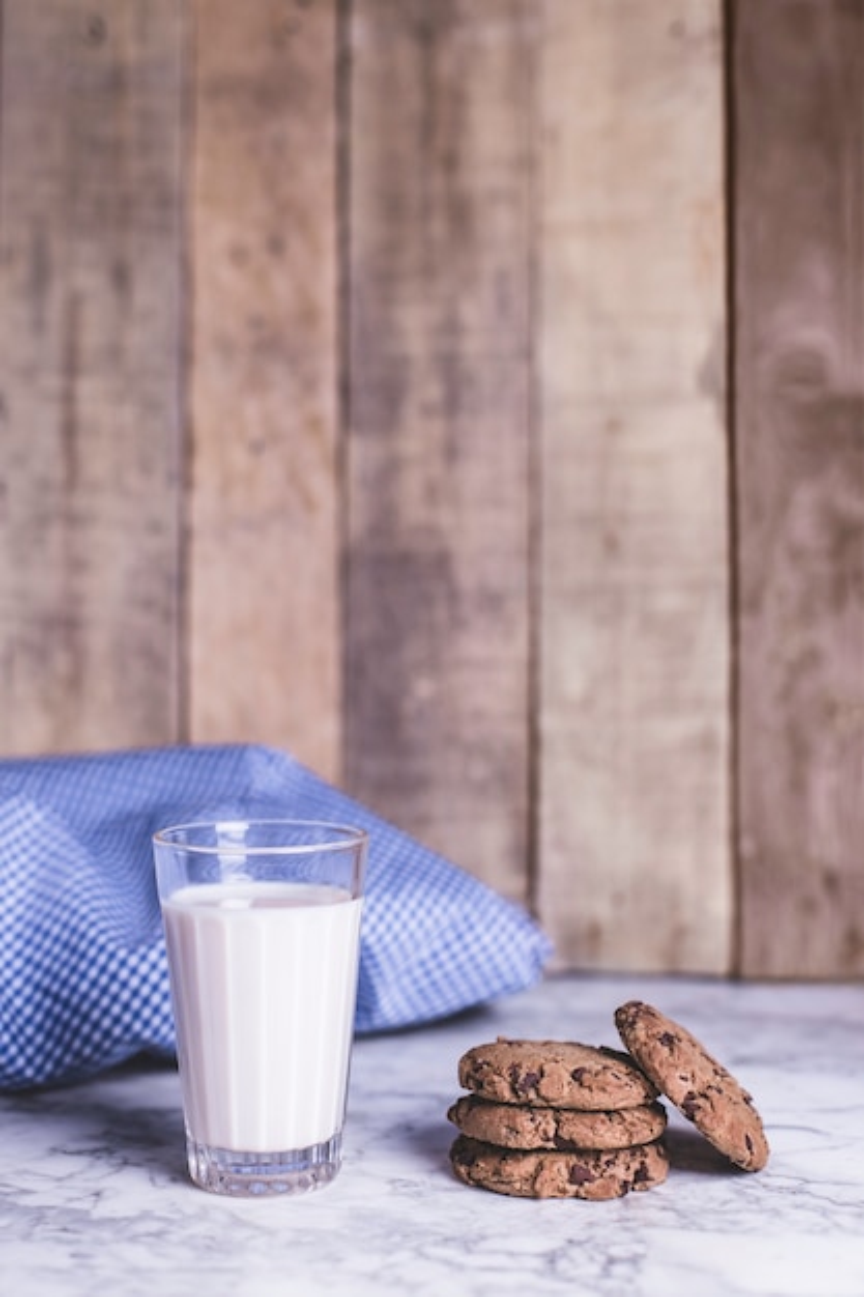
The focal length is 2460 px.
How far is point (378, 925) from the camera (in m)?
1.005
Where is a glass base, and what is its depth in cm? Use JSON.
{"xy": [264, 1169], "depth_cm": 81.1}
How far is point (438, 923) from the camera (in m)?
1.024
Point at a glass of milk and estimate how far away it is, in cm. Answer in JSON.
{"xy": [262, 995], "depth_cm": 80.2}
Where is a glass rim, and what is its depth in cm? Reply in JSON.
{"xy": [299, 848], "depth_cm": 81.9}
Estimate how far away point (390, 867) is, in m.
1.036
